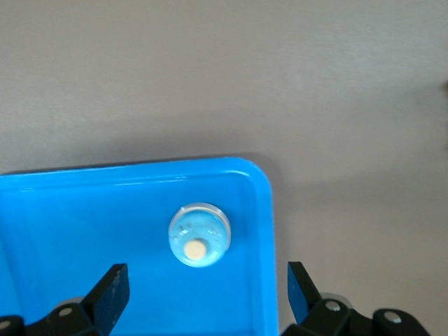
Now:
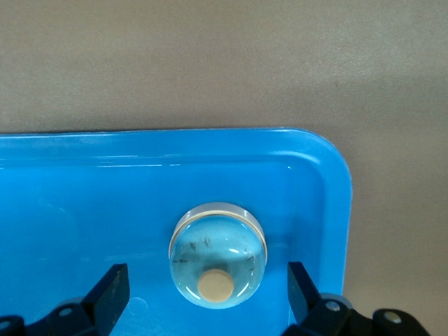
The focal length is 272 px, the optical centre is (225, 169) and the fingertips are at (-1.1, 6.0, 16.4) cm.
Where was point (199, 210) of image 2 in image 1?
[186, 207]
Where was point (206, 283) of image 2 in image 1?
[189, 249]
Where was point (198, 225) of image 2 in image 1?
[185, 215]
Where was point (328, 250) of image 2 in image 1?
[262, 230]
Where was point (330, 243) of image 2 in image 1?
[262, 225]
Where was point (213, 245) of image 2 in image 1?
[193, 227]
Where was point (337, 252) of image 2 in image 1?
[267, 230]
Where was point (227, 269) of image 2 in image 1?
[202, 240]
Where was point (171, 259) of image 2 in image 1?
[170, 236]
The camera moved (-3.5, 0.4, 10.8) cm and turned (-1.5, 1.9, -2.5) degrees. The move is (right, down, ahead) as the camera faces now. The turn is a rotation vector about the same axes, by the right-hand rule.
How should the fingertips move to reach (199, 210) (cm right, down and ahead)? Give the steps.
In image 1: (186, 207)
Lens distortion: small
Without the rotation = (186, 207) rotated by (1.5, -1.9, 2.5) degrees = (175, 198)
Shift in x = 175 - 199 = -24 px
Pixels from centre = 175 - 225 = -50 px
Depth = (focal length × move right - pixels from centre × move ahead) / shift = (272 × (-3.5) - (-50) × 10.8) / (-24) = (-952 - (-540)) / (-24) = -412 / (-24) = 17.2 cm
Right of the camera = (x - centre x) × depth / focal length = (199 - 225) × 17.2 / 272 = -1.6 cm
Down from the camera = (y - centre y) × depth / focal length = (210 - 169) × 17.2 / 272 = 2.6 cm
From the fingertips = (right, down, depth) - fingertips = (-1.6, 2.6, 17.2) - (-1.1, 6.0, 16.4) = (-0.5, -3.4, 0.8) cm
Between the fingers? no
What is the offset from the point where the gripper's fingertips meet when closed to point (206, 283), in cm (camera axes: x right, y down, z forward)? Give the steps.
In image 1: (189, 249)
Lens distortion: small
Without the rotation = (189, 249) rotated by (1.5, -1.9, 2.5) degrees = (177, 240)
Shift in y = 240 - 283 = -43 px
Pixels from centre = 240 - 169 = 71 px
Depth = (focal length × move down - pixels from centre × move ahead) / shift = (272 × 0.4 - 71 × 10.8) / (-43) = (108.8 - 766.8) / (-43) = -658 / (-43) = 15.3 cm
Right of the camera = (x - centre x) × depth / focal length = (206 - 225) × 15.3 / 272 = -1.1 cm
Down from the camera = (y - centre y) × depth / focal length = (283 - 169) × 15.3 / 272 = 6.4 cm
From the fingertips = (right, down, depth) - fingertips = (-1.1, 6.4, 15.3) - (-1.1, 6.0, 16.4) = (0.0, 0.4, -1.1) cm
Between the fingers? yes
